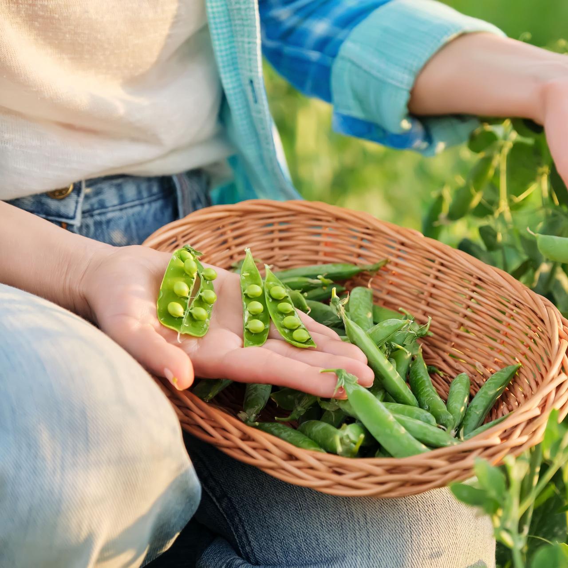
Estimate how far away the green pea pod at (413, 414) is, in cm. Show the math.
Opposite edges: (382, 402), (435, 419)
Physical size ≈ 3.6 cm
Size in pixels = √((435 − 382)² + (419 − 402)²) = 56 px
Focal length ≈ 2140 px
Distance = focal length × physical size / size in pixels = 2140 × 3.6 / 56 = 137.6 cm
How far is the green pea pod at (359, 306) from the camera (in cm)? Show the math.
Opposite edges: (363, 286), (364, 329)
Physical size ≈ 3.0 cm
Size in pixels = √((364 − 363)² + (329 − 286)²) = 43 px
Distance = focal length × physical size / size in pixels = 2140 × 3.0 / 43 = 149.3 cm
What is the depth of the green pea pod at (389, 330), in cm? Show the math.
Opposite edges: (376, 345), (409, 320)
Physical size ≈ 2.8 cm
Size in pixels = √((409 − 376)² + (345 − 320)²) = 41 px
Distance = focal length × physical size / size in pixels = 2140 × 2.8 / 41 = 146.1 cm
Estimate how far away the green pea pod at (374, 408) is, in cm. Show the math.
Opposite edges: (334, 371), (418, 454)
Physical size ≈ 7.5 cm
Size in pixels = √((418 − 334)² + (454 − 371)²) = 118 px
Distance = focal length × physical size / size in pixels = 2140 × 7.5 / 118 = 136.0 cm
